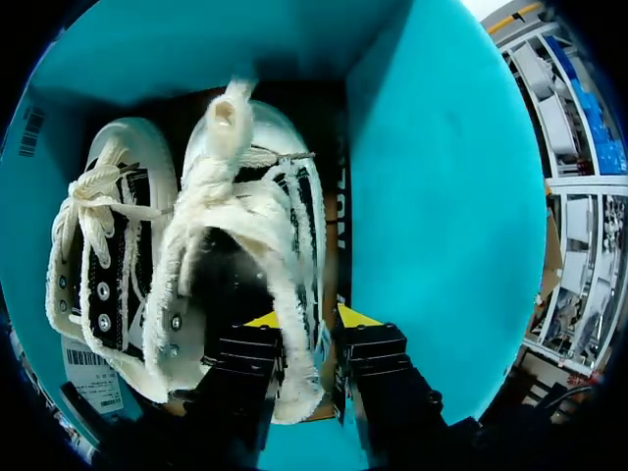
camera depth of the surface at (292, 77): 0.151 m
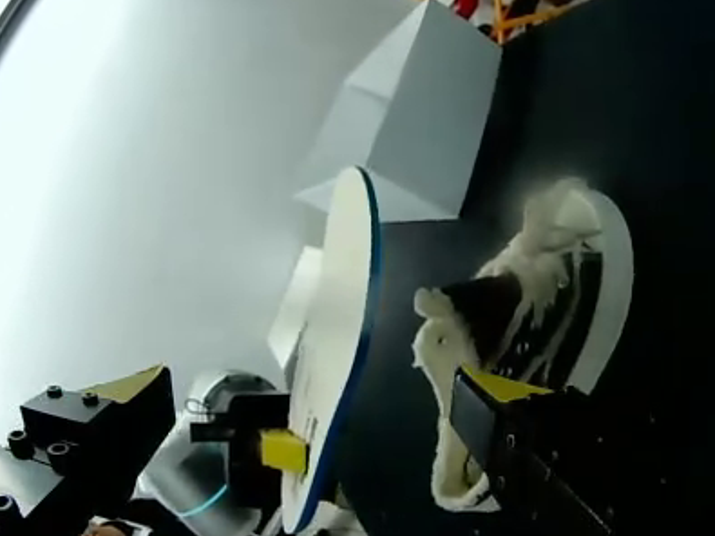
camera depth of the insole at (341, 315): 0.207 m
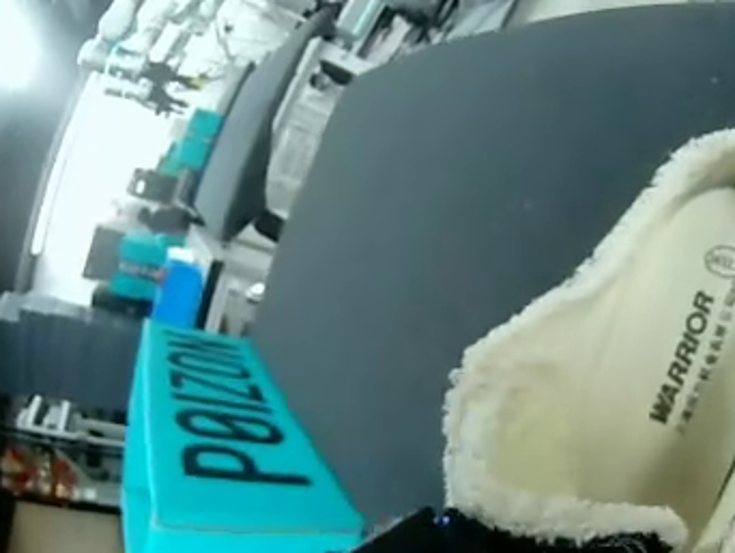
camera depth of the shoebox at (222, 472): 0.300 m
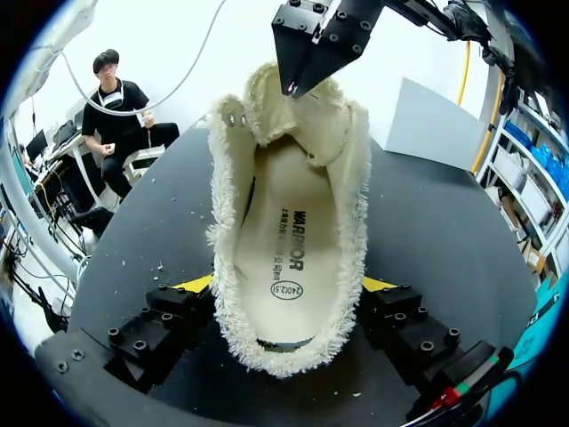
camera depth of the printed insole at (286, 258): 0.106 m
